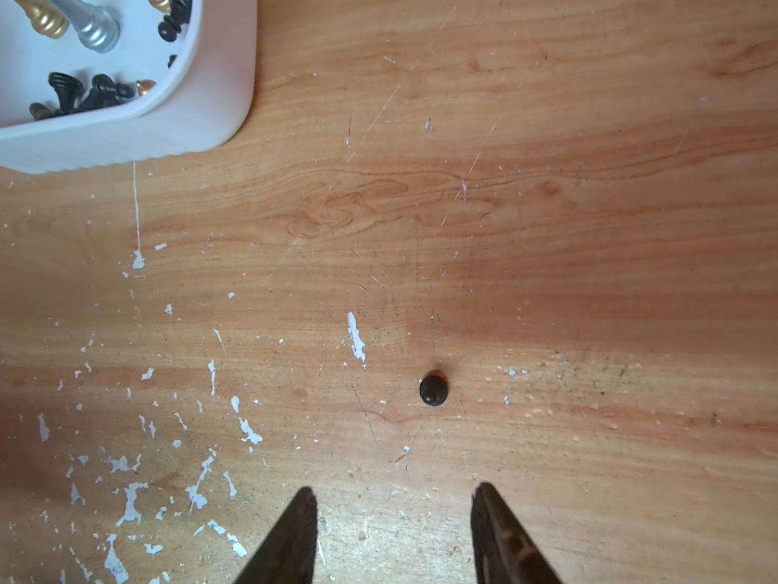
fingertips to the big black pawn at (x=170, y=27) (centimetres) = 32
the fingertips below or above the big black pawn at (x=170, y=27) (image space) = below
